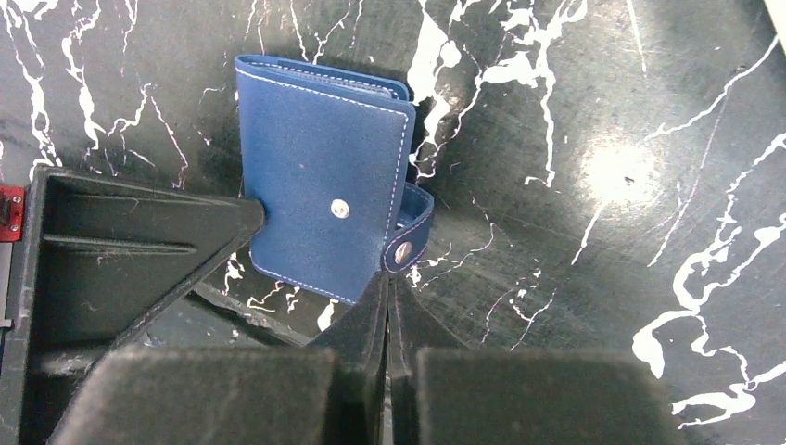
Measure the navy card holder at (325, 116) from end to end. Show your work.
Real span ~ 10.9 cm
Edges: (330, 67), (345, 302)
Apparent span = sqrt((345 - 330)**2 + (302 - 67)**2) = 235 px
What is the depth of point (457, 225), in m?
0.184
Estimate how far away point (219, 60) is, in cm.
17.6
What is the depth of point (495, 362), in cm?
3.3
